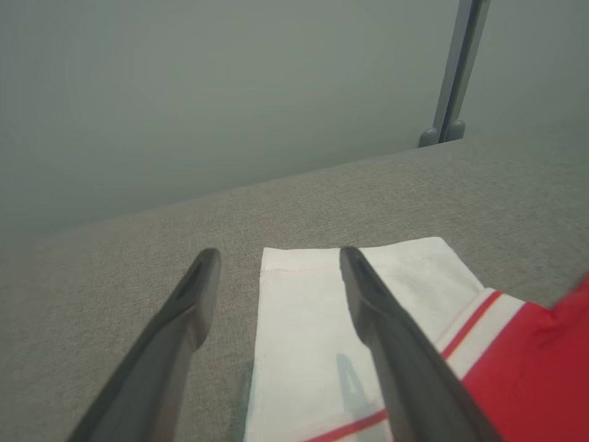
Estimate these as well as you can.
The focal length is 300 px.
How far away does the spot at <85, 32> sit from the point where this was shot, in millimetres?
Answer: 314 mm
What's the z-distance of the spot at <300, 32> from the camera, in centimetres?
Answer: 38.1 cm
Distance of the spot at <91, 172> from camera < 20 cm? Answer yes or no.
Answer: no
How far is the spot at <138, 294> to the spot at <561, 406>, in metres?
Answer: 0.238 m
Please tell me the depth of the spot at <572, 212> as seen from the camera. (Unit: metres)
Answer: 0.238 m
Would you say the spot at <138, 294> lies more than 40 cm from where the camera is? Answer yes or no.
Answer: no
